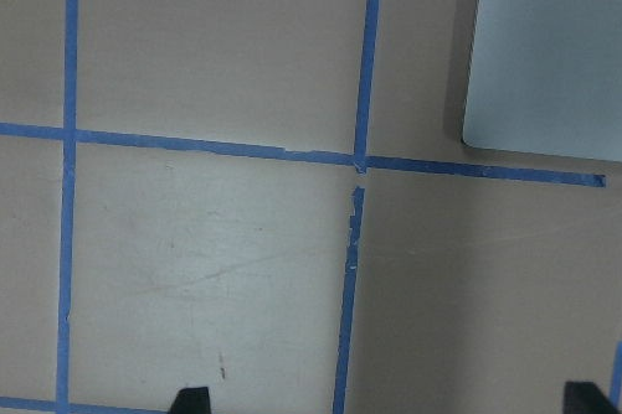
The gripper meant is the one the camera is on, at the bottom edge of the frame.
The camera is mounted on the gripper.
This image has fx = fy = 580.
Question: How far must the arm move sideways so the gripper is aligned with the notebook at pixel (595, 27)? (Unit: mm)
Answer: Right 187 millimetres.

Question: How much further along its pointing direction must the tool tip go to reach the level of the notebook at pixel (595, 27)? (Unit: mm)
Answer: 314 millimetres.

